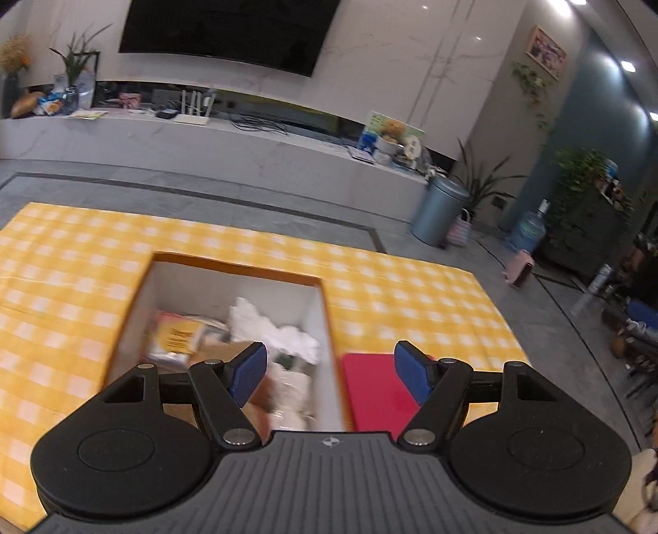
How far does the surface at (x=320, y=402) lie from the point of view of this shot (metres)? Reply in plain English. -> The distance from the camera to the surface at (x=320, y=402) is 0.316m.
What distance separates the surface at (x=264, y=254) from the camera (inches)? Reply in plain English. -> The z-distance from the camera to the surface at (x=264, y=254) is 22.9in.
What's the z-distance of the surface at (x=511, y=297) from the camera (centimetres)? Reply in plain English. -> In this image, the depth of the surface at (x=511, y=297) is roughly 175.9cm.
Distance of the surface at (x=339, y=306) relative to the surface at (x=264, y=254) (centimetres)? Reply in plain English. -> Taking depth into account, the surface at (x=264, y=254) and the surface at (x=339, y=306) are 17.6cm apart.
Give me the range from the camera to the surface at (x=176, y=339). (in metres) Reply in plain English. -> The estimated depth of the surface at (x=176, y=339) from the camera is 0.329m.
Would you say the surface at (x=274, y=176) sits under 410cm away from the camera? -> yes
